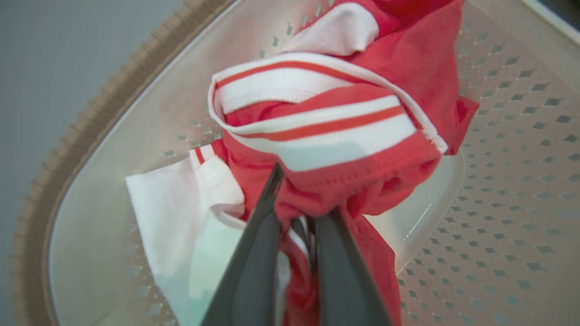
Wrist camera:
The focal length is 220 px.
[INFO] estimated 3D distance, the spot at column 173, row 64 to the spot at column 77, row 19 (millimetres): 315
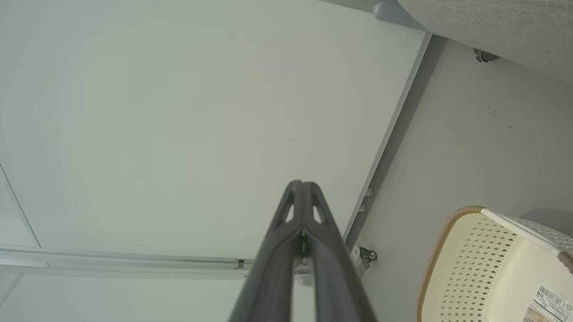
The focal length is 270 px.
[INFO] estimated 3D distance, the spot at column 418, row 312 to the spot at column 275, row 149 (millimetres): 600
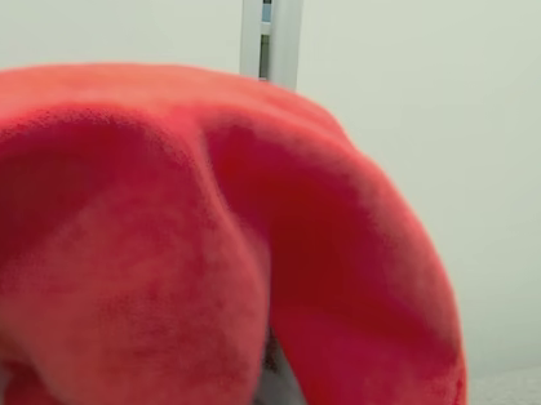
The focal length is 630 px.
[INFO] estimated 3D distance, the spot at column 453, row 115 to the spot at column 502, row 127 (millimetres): 114
